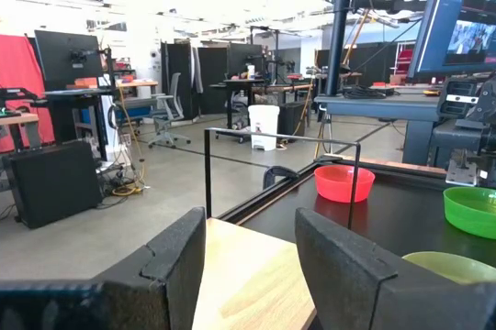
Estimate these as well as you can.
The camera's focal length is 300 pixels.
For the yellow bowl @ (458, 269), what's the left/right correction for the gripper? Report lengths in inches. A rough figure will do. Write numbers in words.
ten inches right
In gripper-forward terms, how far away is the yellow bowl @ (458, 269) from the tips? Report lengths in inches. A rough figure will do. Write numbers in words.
seven inches
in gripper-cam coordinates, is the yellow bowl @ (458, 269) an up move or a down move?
down
